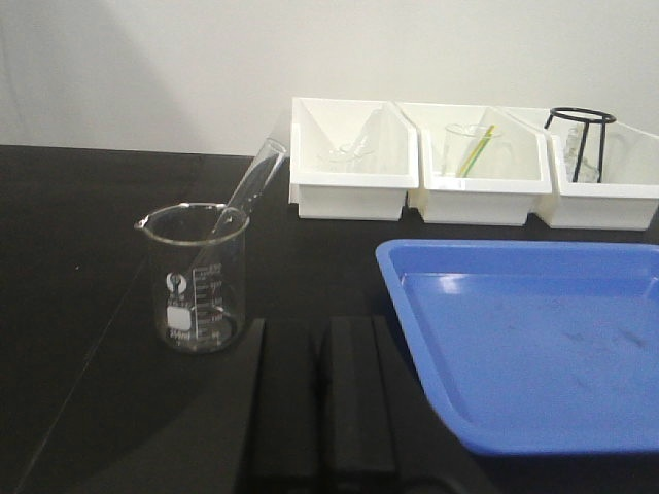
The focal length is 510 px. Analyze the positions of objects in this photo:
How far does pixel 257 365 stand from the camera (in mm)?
95

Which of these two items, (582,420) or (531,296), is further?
(531,296)

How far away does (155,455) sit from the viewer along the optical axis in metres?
0.069

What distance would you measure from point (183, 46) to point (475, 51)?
18.33 inches

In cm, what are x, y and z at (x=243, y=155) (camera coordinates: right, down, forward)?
(-13.1, -12.2, 87.5)

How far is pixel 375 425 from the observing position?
0.257 feet

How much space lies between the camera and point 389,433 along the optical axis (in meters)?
0.077

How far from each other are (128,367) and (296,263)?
20.4 centimetres

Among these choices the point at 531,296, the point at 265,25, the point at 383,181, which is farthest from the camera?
the point at 265,25

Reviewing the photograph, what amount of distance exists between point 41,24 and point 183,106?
0.786 ft

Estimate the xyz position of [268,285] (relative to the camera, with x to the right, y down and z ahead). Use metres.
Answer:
(-0.049, 0.057, 0.488)

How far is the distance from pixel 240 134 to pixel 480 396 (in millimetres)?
630

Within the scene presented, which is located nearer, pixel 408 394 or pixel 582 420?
pixel 408 394

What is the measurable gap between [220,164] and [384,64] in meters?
0.311

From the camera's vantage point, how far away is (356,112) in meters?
0.794

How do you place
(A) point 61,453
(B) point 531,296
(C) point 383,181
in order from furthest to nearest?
(C) point 383,181
(B) point 531,296
(A) point 61,453

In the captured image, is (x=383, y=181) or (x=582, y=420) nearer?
(x=582, y=420)

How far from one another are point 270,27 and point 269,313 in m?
0.524

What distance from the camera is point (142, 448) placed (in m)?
0.070

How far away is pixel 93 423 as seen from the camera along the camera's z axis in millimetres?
326

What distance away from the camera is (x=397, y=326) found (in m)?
0.431

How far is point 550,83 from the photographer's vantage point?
84.7 centimetres

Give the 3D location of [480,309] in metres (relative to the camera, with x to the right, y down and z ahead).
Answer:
(0.148, 0.076, 0.467)
